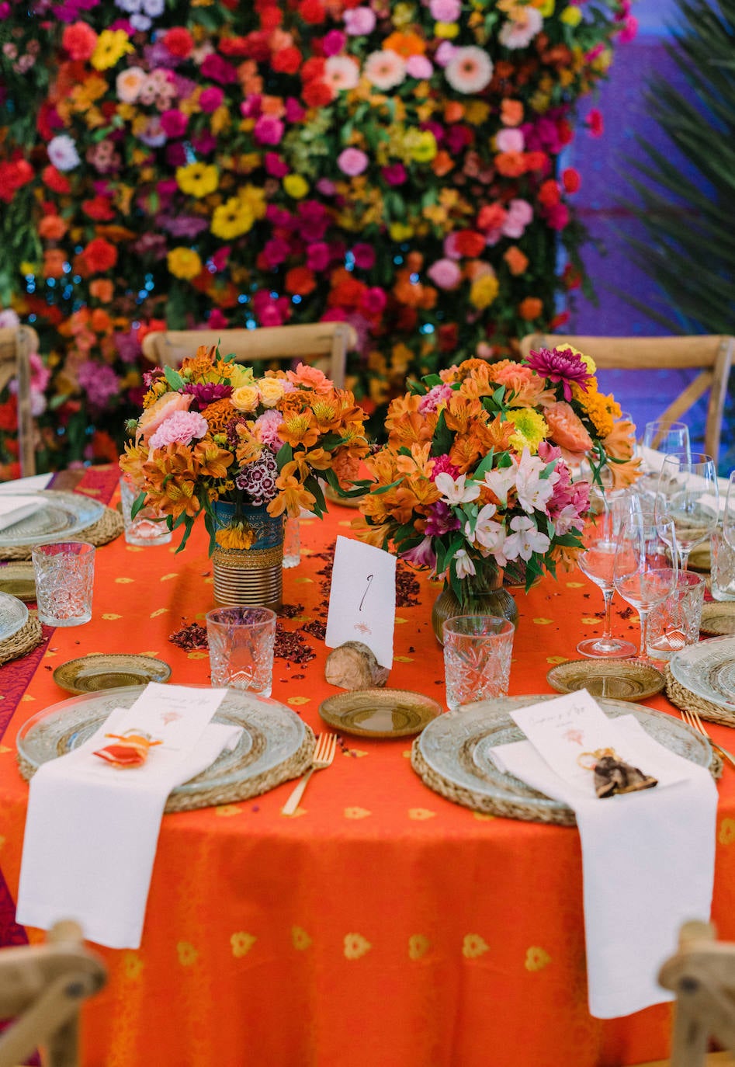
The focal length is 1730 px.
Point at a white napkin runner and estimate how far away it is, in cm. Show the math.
Position in the image: (635, 866)
Edge pixels: (624, 716), (646, 1006)
Size in the image = √((646 − 624)² + (1006 − 716)²) = 291 px
Physical size ≈ 29.5 cm
Distance = focal length × physical size / size in the image = 1730 × 29.5 / 291 = 175.4 cm
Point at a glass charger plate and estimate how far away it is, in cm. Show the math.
Position in the image: (501, 790)
Edge pixels: (414, 766), (706, 738)
Size in the image = √((706 − 414)² + (766 − 738)²) = 293 px
Physical size ≈ 31.8 cm
Distance = focal length × physical size / size in the image = 1730 × 31.8 / 293 = 187.8 cm
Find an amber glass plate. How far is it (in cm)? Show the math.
Position in the image: (379, 712)
Edge pixels: (319, 713), (443, 710)
Size in the image = √((443 − 319)² + (713 − 710)²) = 124 px
Physical size ≈ 14.3 cm
Distance = focal length × physical size / size in the image = 1730 × 14.3 / 124 = 199.5 cm
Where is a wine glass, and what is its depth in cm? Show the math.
Position in the image: (603, 569)
Edge pixels: (603, 654), (605, 494)
Size in the image = √((605 − 603)² + (654 − 494)²) = 160 px
Physical size ≈ 20.6 cm
Distance = focal length × physical size / size in the image = 1730 × 20.6 / 160 = 222.7 cm
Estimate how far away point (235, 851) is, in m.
1.755
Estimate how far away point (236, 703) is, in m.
1.982
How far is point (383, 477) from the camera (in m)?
2.109
